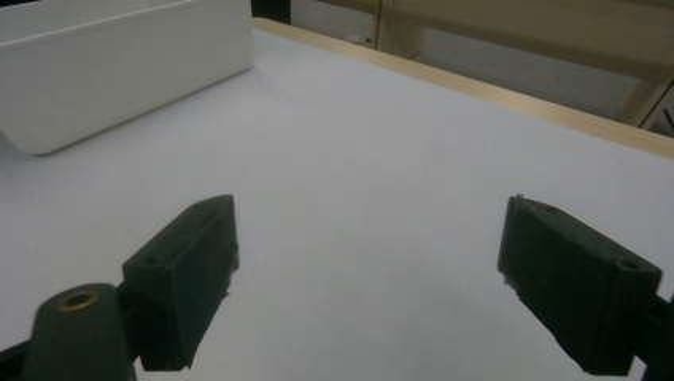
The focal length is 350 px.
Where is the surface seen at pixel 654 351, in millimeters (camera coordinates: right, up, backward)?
(57, -29, -62)

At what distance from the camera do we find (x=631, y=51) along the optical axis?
1261mm

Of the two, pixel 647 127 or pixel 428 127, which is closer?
pixel 428 127

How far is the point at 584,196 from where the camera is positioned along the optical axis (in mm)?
288

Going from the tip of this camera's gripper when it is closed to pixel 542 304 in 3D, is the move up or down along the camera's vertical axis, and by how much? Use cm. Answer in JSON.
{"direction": "down", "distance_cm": 2.1}

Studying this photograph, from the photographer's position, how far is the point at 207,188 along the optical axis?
0.926 ft

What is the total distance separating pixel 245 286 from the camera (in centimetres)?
21.8

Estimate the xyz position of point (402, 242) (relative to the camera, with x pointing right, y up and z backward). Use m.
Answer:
(0.048, -0.037, -0.248)

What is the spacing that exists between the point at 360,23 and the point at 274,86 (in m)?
2.09

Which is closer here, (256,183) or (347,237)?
(347,237)

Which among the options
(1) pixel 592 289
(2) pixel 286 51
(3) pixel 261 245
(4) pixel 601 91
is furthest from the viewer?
(4) pixel 601 91

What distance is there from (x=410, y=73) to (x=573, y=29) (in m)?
1.25

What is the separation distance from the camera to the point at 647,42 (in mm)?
1220

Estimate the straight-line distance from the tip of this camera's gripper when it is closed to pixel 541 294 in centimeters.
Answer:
5.4

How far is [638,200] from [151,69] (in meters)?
0.46

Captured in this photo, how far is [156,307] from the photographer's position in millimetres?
64

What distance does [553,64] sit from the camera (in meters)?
2.00

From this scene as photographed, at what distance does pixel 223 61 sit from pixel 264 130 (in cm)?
12.1

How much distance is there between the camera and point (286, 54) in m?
0.48

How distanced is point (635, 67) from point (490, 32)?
0.55 meters

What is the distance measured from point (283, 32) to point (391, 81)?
285 millimetres

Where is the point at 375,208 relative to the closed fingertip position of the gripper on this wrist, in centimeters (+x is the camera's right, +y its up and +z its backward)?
(2.2, -0.8, -15.8)

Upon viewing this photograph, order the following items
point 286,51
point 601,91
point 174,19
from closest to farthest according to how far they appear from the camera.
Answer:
point 174,19 < point 286,51 < point 601,91

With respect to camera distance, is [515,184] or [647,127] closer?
[515,184]

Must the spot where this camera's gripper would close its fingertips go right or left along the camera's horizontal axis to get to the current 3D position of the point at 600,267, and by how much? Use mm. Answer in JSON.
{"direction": "right", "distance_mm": 42}

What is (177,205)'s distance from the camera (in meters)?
0.27

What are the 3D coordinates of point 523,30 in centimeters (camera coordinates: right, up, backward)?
(77.8, 66.3, -142.5)
